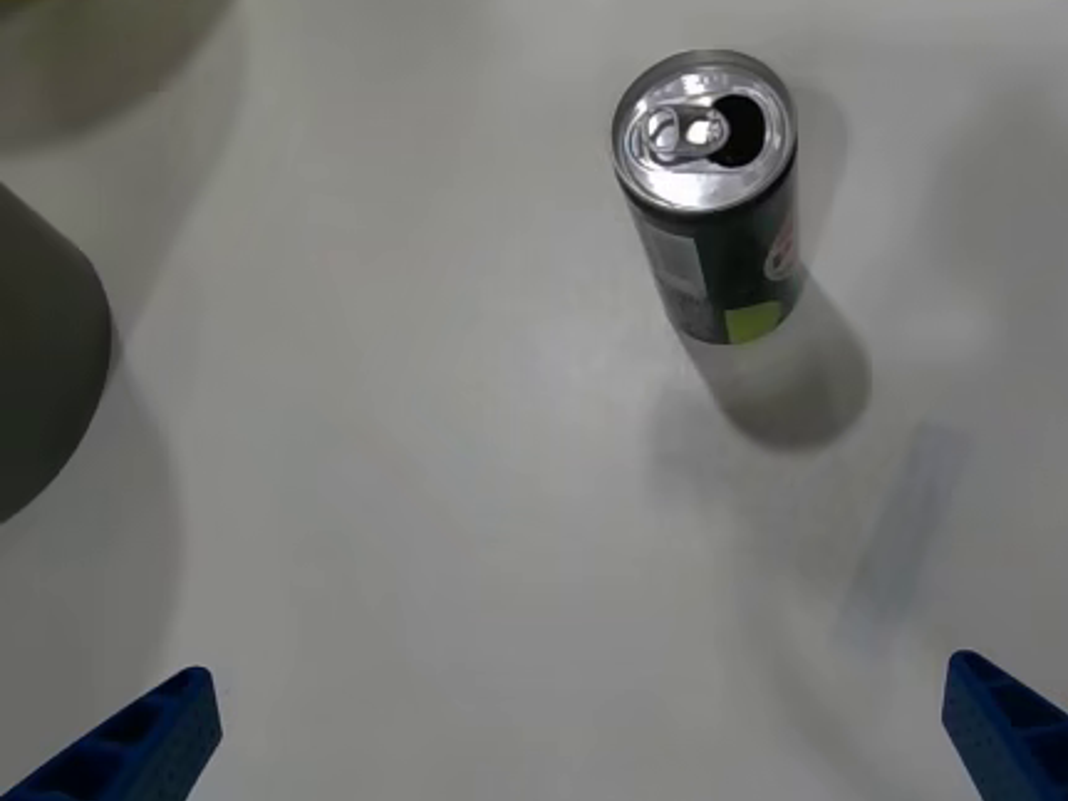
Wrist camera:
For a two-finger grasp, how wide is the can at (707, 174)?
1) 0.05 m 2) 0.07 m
1

